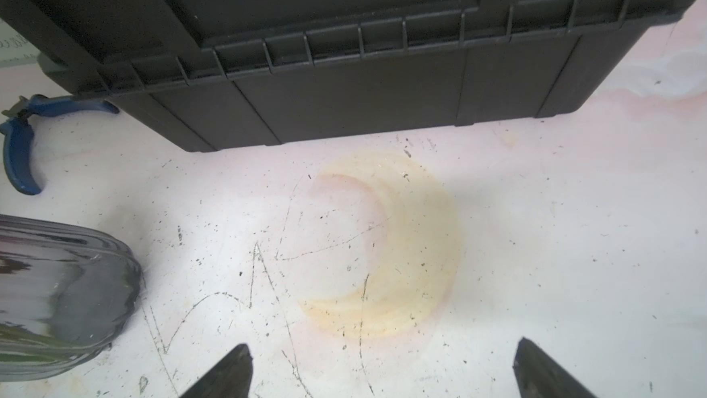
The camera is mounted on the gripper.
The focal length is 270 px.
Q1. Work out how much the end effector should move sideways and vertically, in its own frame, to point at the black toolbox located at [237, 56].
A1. Left by 9.1 cm and up by 8.9 cm.

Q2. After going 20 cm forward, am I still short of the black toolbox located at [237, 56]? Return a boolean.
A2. False

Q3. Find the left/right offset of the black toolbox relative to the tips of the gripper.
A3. Left by 9.1 cm.

